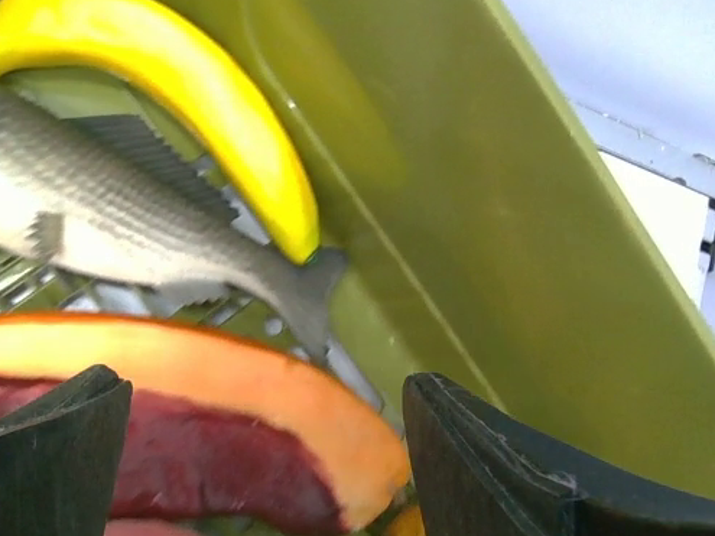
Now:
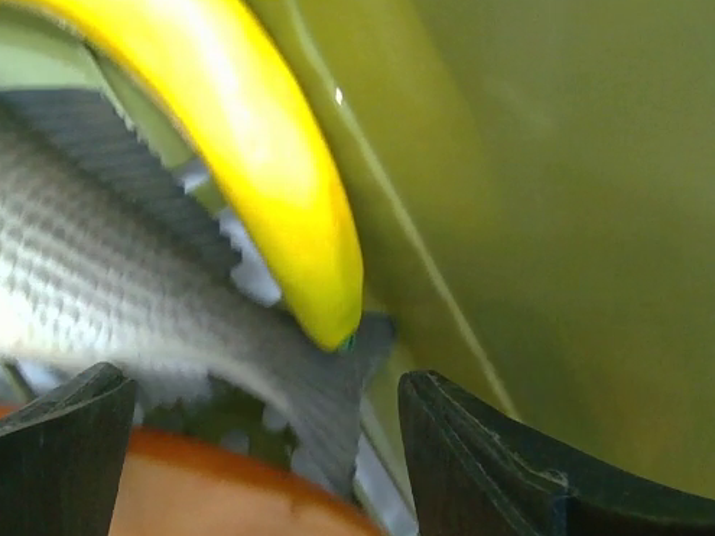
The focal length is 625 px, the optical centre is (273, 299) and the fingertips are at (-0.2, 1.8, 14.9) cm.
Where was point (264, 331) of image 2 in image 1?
[258, 253]
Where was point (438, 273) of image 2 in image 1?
[366, 209]
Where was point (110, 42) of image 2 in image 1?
[147, 84]
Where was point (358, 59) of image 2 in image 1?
[301, 81]
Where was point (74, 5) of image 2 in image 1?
[124, 63]
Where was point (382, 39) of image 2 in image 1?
[311, 66]
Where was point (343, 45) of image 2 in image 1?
[290, 73]
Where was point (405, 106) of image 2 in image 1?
[333, 106]
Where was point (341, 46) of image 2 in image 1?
[290, 74]
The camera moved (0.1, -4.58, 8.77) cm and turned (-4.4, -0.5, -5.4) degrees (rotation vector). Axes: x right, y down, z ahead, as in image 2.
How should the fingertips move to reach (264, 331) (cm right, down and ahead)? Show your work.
Same point in image 1: (258, 253)
Lens distortion: small
Corrected for the turn = (258, 253) rotated by (4.4, 0.5, 5.4) degrees = (270, 203)
Shift in y = 203 − 331 = -128 px
Pixels from centre = 203 − 299 = -96 px
Depth = (focal length × move down − pixels from centre × move ahead) ÷ shift = (625 × (-4.58) − (-96) × 8.77) ÷ (-128) = (-2862.5 − (-841.92)) ÷ (-128) = -2020.58 ÷ (-128) = 15.8 cm
Right of the camera = (x − centre x) × depth ÷ focal length = (264 − 273) × 15.8 ÷ 625 = -0.2 cm
Down from the camera = (y − centre y) × depth ÷ focal length = (331 − 299) × 15.8 ÷ 625 = 0.8 cm
From the fingertips = (right, down, depth) − fingertips = (-0.2, 0.8, 15.8) − (-0.2, 1.8, 14.9) = (0.0, -1.0, 0.9) cm
Between the fingers? maybe
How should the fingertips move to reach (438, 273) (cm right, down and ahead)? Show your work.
Same point in image 1: (366, 209)
Lens distortion: small
Corrected for the turn = (366, 209) rotated by (4.4, 0.5, 5.4) degrees = (383, 169)
Shift in y = 169 − 273 = -104 px
Pixels from centre = 169 − 299 = -130 px
Depth = (focal length × move down − pixels from centre × move ahead) ÷ shift = (625 × (-4.58) − (-130) × 8.77) ÷ (-104) = (-2862.5 − (-1140.1)) ÷ (-104) = -1722.4 ÷ (-104) = 16.6 cm
Right of the camera = (x − centre x) × depth ÷ focal length = (438 − 273) × 16.6 ÷ 625 = 4.4 cm
Down from the camera = (y − centre y) × depth ÷ focal length = (273 − 299) × 16.6 ÷ 625 = -0.7 cm
From the fingertips = (right, down, depth) − fingertips = (4.4, -0.7, 16.6) − (-0.2, 1.8, 14.9) = (4.6, -2.5, 1.7) cm
Between the fingers? no
